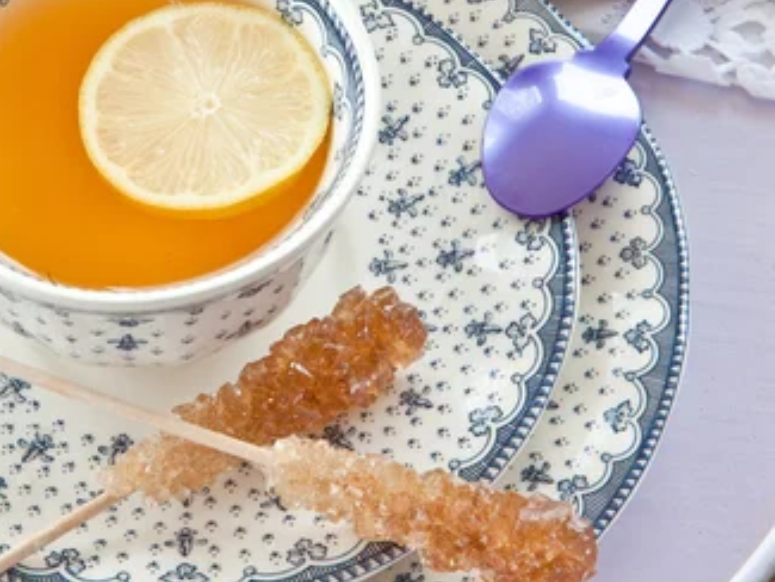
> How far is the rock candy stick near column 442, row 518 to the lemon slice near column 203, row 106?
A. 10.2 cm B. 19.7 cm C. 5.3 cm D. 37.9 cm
A
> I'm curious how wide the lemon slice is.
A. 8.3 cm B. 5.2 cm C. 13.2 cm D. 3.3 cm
B
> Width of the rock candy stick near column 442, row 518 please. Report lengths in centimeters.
1.7 cm
